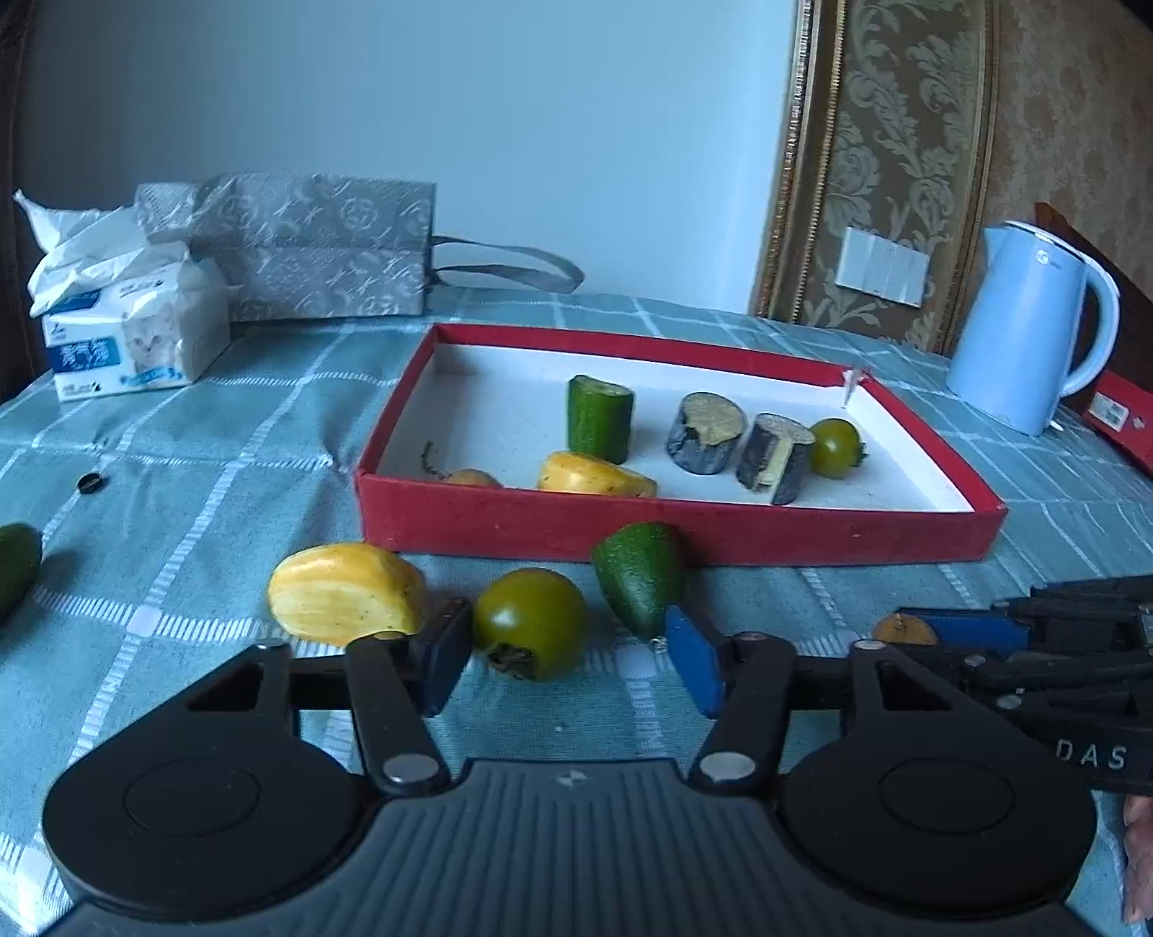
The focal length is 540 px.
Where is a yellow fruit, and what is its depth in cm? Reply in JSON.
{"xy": [595, 476], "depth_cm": 20.9}
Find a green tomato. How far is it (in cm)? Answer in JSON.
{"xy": [530, 624], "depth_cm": 13.8}
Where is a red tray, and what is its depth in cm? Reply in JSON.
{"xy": [793, 536], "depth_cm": 20.4}
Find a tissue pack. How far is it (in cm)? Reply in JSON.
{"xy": [137, 347], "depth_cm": 26.6}
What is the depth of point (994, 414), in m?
0.470
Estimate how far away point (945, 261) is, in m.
0.669
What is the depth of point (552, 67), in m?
0.559
